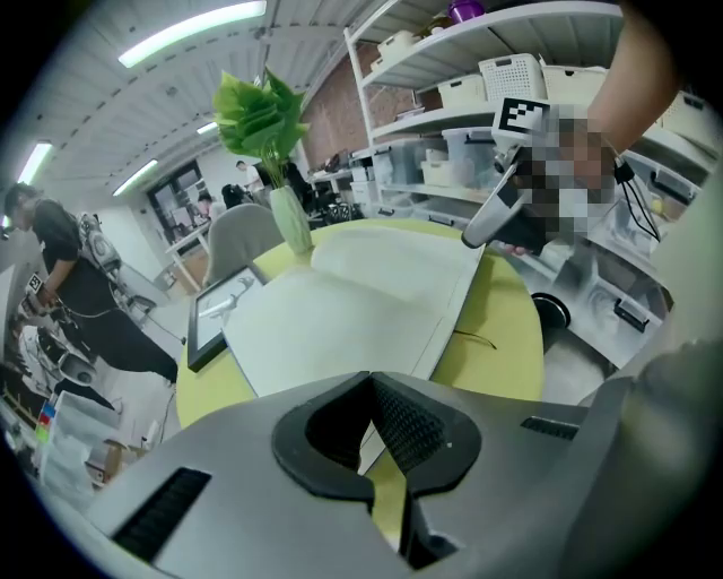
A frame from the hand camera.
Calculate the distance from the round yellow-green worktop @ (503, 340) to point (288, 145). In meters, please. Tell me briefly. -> About 0.401 metres.
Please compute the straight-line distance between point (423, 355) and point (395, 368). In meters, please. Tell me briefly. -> About 0.023 metres, straight-line.
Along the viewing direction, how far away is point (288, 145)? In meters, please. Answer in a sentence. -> I'd estimate 0.228 metres.
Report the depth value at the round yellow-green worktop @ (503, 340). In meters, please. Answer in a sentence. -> I'd estimate 0.126 metres.
